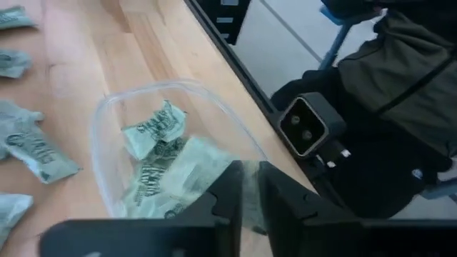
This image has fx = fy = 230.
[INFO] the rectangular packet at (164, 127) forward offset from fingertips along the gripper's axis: 62 millimeters
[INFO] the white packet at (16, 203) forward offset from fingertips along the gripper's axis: 16 millimeters
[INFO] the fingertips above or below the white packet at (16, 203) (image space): above
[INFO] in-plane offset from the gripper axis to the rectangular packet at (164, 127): 58 millimeters left; 0 millimeters up
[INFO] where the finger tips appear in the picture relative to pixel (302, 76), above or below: below
